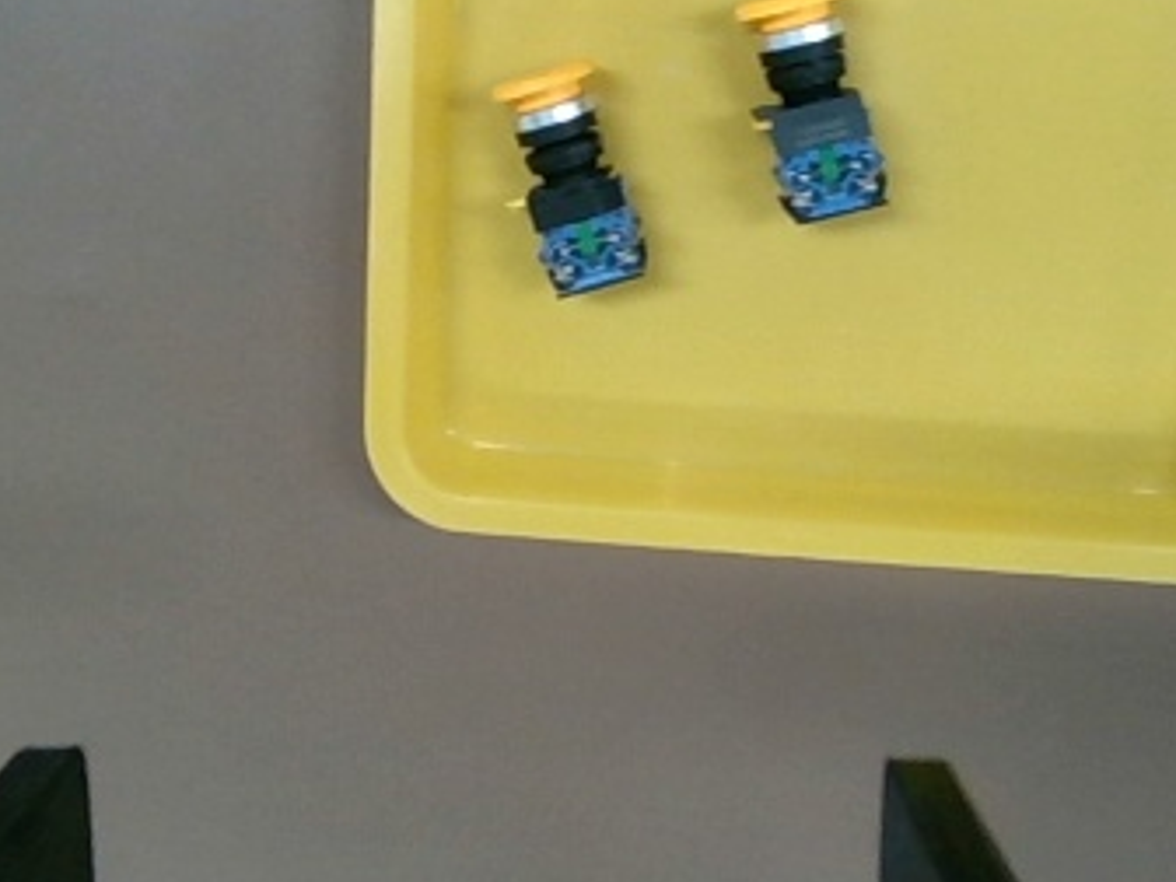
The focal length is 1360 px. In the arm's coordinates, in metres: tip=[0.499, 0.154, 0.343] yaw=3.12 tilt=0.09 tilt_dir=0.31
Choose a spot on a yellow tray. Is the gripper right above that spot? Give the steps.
Yellow tray: at (1044, 365)
Where the gripper would land: (634, 324)
Error right in the image ≈ 0.151 m
Error up in the image ≈ -0.016 m
Image right, in the arm's axes = (cos(yaw), sin(yaw)) = (cos(3.12), sin(3.12)) = (-1.000, 0.022)
Image up, in the arm's axes = (-sin(yaw), cos(yaw)) = (-0.022, -1.000)
Move = error right · image right + error up · image up = 0.151 · (-1.000, 0.022) + (-0.016) · (-0.022, -1.000) = (-0.151, 0.019) m
New position = tip + move = (0.499, 0.154) + (-0.151, 0.019) = (0.348, 0.173) m
Distance to move = √((-0.151)² + 0.019²) = 0.152 m
Lined up (within 0.02 m)? 0.152 ≥ 0.02, so no
